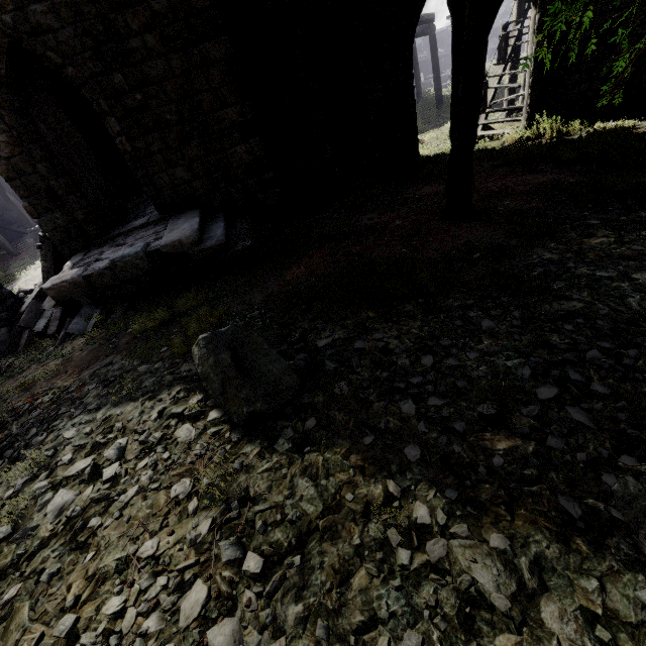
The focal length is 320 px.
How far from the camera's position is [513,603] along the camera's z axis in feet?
5.91

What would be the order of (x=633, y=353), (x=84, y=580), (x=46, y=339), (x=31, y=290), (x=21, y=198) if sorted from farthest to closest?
(x=31, y=290) → (x=21, y=198) → (x=46, y=339) → (x=633, y=353) → (x=84, y=580)

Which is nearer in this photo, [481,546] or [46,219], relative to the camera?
[481,546]

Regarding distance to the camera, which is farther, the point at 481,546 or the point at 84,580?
the point at 84,580

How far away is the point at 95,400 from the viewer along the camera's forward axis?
448 centimetres

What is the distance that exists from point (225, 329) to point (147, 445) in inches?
59.7

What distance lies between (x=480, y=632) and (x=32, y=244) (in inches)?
1101

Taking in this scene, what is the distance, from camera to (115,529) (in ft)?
9.01

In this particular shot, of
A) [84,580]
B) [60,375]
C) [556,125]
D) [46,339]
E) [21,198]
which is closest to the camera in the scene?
[84,580]

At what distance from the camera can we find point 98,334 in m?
6.40

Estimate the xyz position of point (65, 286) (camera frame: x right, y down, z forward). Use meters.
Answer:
(-5.54, -0.79, 6.94)

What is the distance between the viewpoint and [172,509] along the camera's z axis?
2.77m

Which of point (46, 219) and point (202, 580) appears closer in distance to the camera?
point (202, 580)

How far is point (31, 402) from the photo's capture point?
4.87 m

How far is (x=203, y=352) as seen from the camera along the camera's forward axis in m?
3.19

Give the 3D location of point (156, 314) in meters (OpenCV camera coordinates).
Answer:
(-3.10, -0.16, 6.02)

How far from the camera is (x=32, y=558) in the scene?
2715mm

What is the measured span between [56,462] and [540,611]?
4.57m

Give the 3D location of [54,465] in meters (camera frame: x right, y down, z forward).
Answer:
(-2.99, 1.59, 3.59)

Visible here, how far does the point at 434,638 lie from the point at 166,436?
2.96 metres

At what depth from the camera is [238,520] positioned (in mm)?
2551

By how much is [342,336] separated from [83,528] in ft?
10.5

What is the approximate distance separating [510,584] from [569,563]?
1.23 ft
